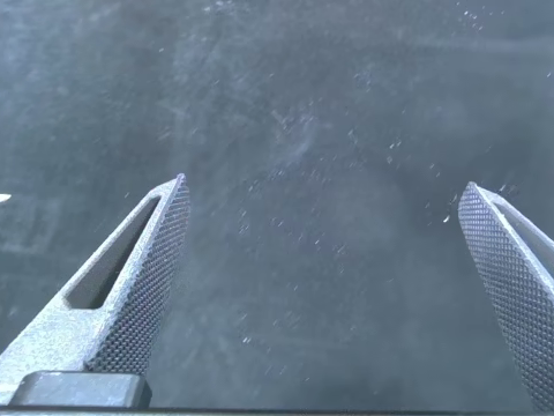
1. How far off is pixel (x=27, y=98) from whoever took this picture? Answer in meters. No need to be exact. Reply in plain English.
It's roughly 0.32 m from the lens.
2. How far off is pixel (x=8, y=325) from whoever took this picture? Answer in meters. No need to be exact. Reply in plain English.
It's roughly 0.29 m from the lens.
3. How far off is pixel (x=514, y=247) from whoever took this picture? Answer in meters. No need to be exact. Reply in plain English.
It's roughly 0.10 m from the lens.
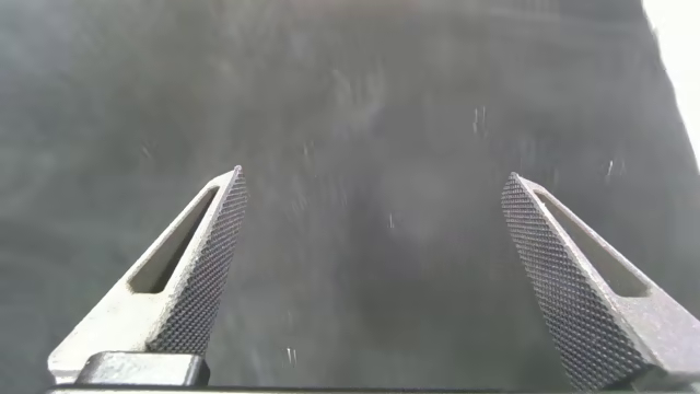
4. How far off is pixel (x=115, y=79) from whoever took this picture? Answer in meters. No need to be exact. Reply in plain English.
It's roughly 0.25 m from the lens.
5. How far off is pixel (x=333, y=357) from whoever took this picture? Answer in meters. No need to be exact. Reply in plain English.
It's roughly 0.19 m from the lens.
6. How far off is pixel (x=187, y=361) from whoever took this picture? Answer in meters. No need to be exact. Reply in plain English.
It's roughly 0.07 m from the lens.
